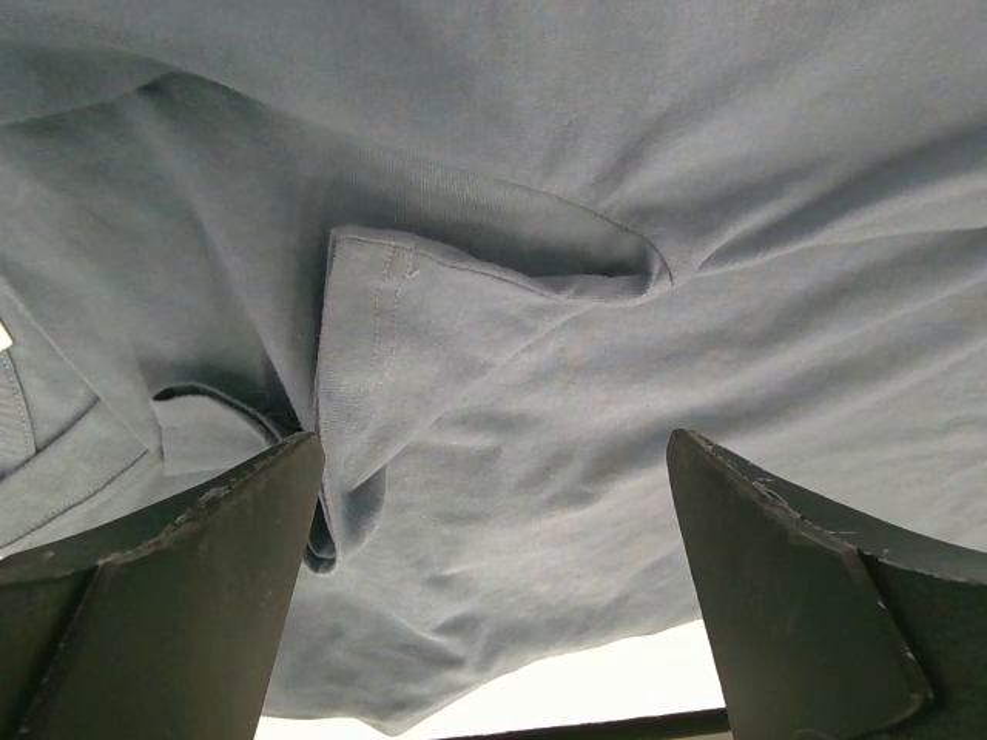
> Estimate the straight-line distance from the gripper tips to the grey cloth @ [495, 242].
~7.2 centimeters
